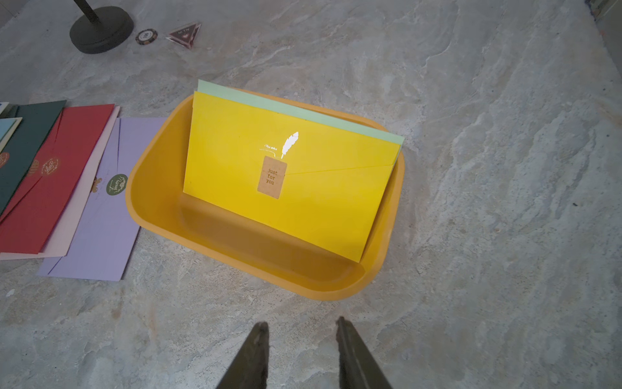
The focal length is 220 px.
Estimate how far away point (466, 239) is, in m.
0.227
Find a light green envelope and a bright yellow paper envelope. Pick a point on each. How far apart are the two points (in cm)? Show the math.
Light green envelope: at (302, 113), depth ~ 19.8 cm
Bright yellow paper envelope: at (319, 202), depth ~ 21.3 cm
Offset across the image ~ 7.7 cm
Depth offset = 21.3 - 19.8 = 1.5 cm
Distance = sqrt(offset across the image**2 + depth offset**2) = sqrt(7.7**2 + 1.5**2) = 7.8 cm
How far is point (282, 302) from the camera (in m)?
0.218
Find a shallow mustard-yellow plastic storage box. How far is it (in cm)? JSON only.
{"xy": [134, 188], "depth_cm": 19.2}
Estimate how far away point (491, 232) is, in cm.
22.8
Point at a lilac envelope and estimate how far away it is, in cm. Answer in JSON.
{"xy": [101, 229], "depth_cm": 26.4}
